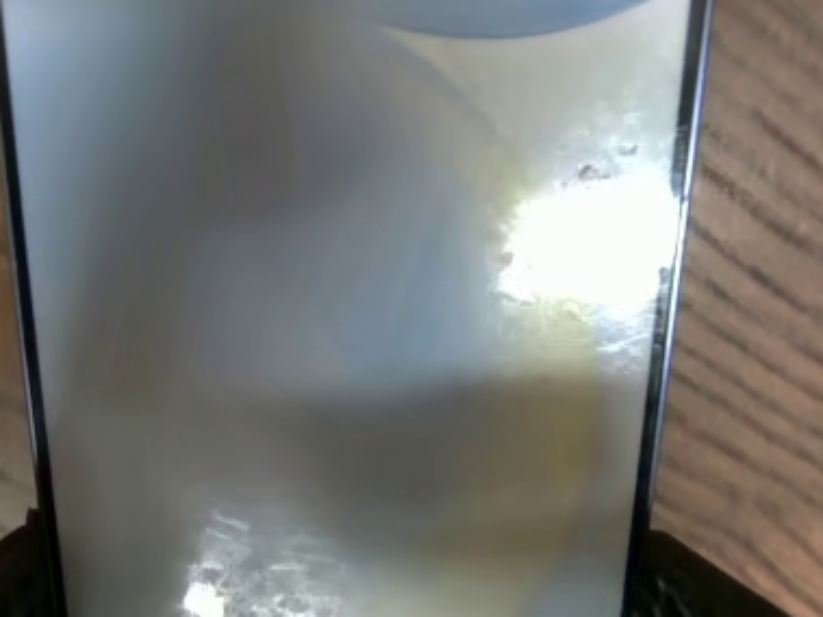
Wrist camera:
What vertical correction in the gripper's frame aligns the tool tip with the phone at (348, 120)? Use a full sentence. It's 58 millimeters up.
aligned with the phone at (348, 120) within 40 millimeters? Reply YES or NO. NO.
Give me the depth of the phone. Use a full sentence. The depth at the phone is 74 millimeters.
